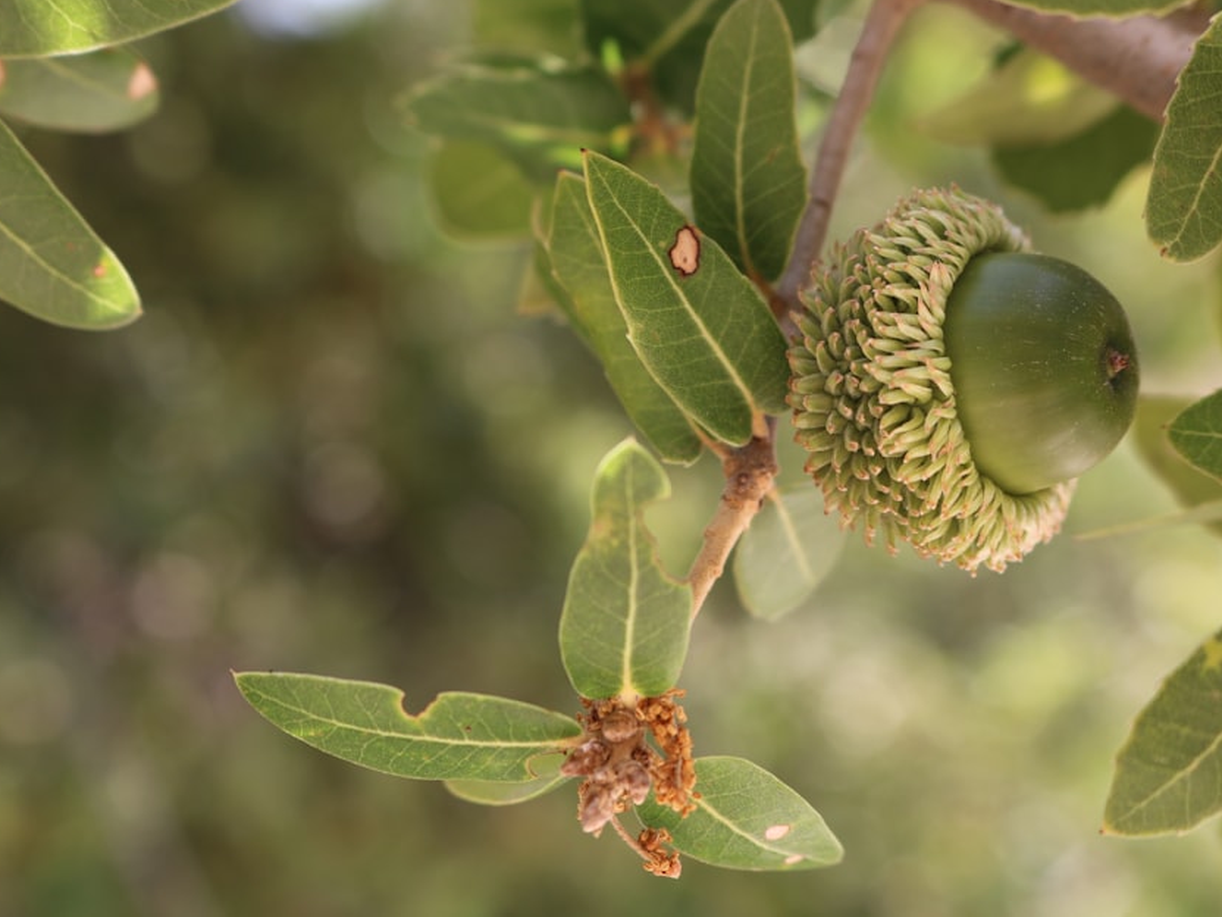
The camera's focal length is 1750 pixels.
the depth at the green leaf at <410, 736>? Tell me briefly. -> Looks like 15.1cm.
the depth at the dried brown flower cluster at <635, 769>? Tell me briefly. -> Looks like 15.1cm.
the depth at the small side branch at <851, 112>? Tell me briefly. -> Looks like 18.4cm.
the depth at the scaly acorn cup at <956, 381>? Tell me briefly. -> Looks like 16.2cm.
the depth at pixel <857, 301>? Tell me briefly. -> Looks like 16.2cm.
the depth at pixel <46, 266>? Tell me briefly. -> Looks like 15.9cm.
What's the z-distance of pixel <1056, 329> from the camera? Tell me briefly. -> Somewhere near 16.1cm.
